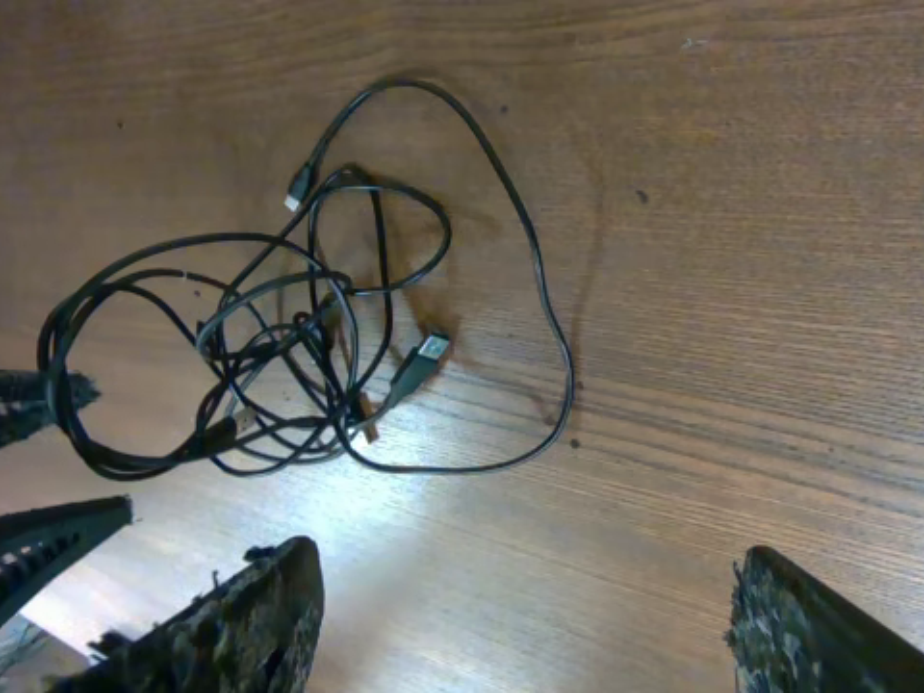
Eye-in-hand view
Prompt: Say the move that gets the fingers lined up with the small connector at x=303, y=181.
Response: left: 12.6 cm / up: 1.2 cm

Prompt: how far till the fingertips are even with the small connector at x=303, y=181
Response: 26.6 cm

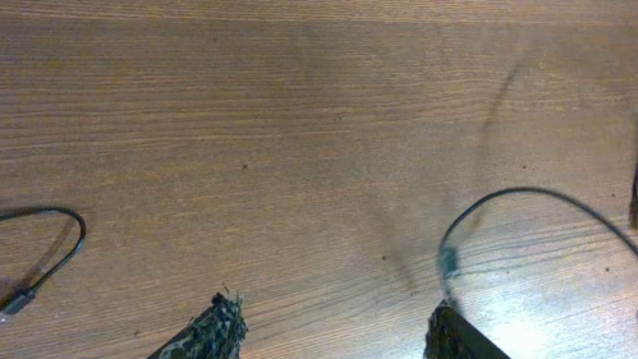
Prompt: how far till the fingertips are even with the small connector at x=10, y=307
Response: 14.5 cm

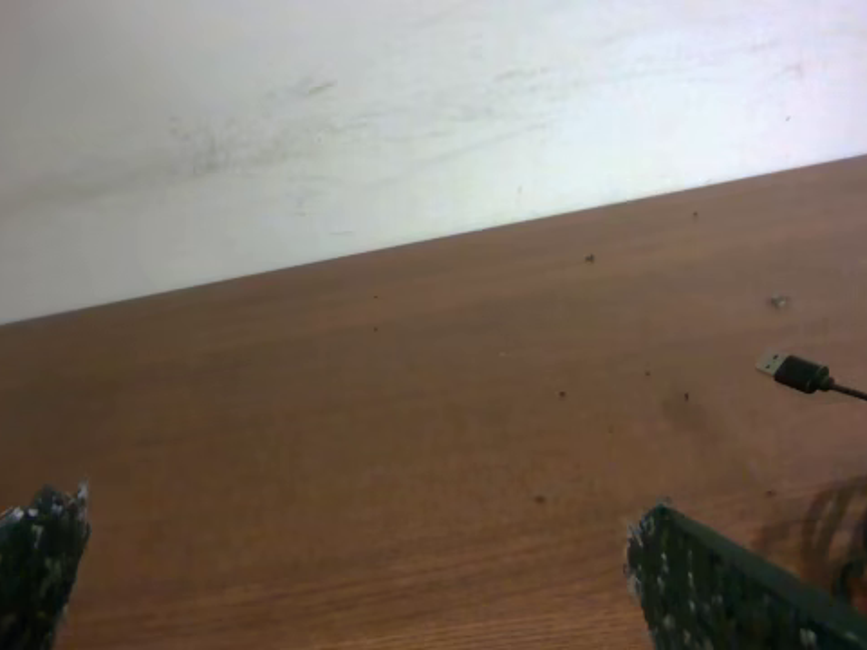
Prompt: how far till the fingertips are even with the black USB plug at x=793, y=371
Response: 17.2 cm

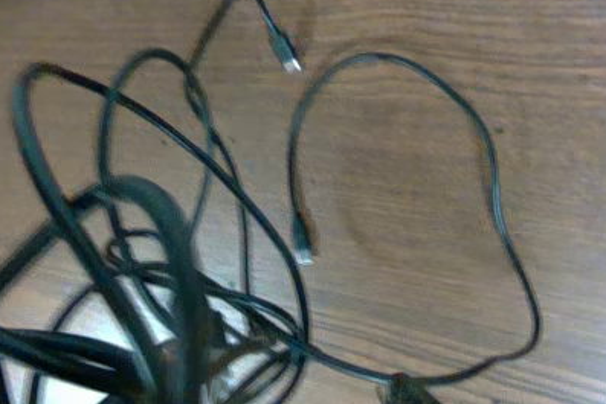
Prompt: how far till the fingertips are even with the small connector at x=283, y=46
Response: 22.6 cm

